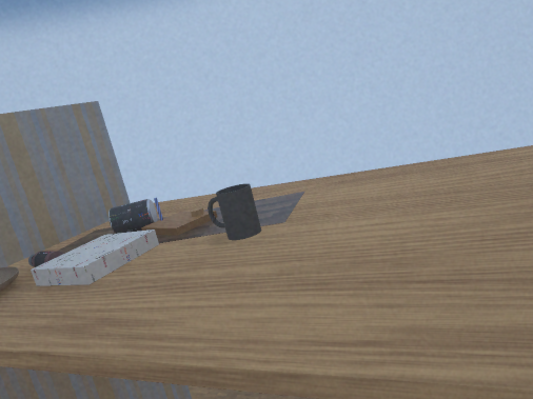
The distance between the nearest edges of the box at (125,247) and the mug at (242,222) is 0.140 m.
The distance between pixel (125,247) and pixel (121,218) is 0.279 m.
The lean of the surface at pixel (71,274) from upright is 0°.
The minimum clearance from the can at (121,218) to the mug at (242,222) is 0.299 m.
